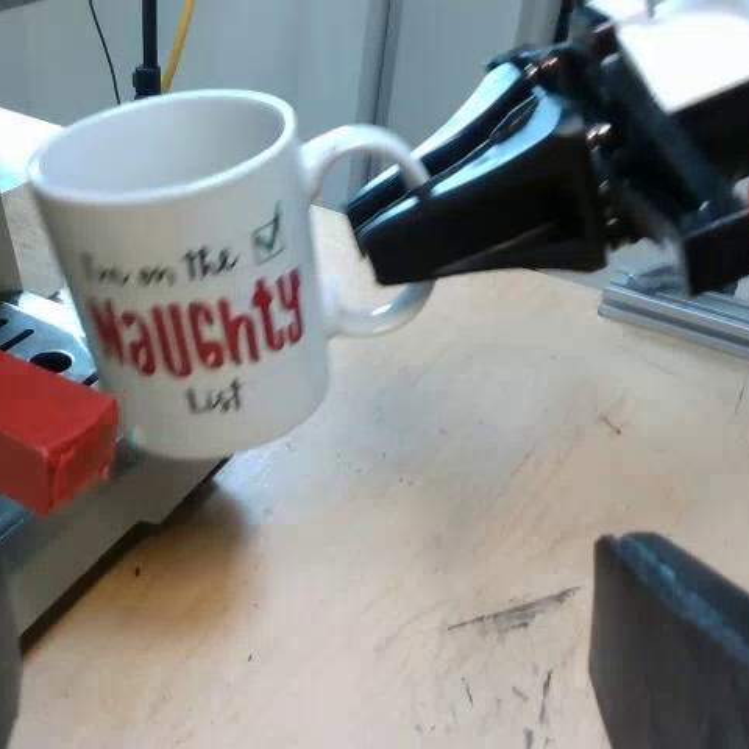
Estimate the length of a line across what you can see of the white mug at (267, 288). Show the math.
True size ≈ 11.2 cm
Opposite edges: (196, 91), (312, 410)
Size in the image = √((312 − 196)² + (410 − 91)²) = 339 px
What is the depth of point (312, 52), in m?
1.446
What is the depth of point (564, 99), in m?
0.301
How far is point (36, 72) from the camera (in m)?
1.616
